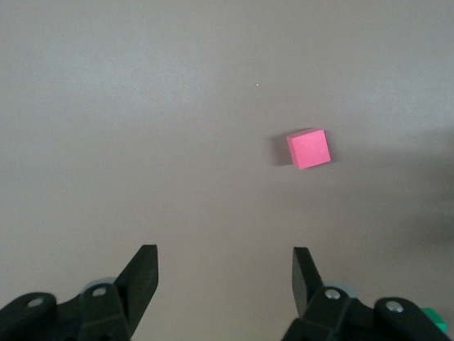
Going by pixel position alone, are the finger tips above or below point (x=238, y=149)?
below

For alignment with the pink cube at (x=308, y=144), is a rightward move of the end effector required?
yep

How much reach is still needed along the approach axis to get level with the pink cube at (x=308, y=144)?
408 mm

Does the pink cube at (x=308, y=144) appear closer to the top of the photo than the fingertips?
yep

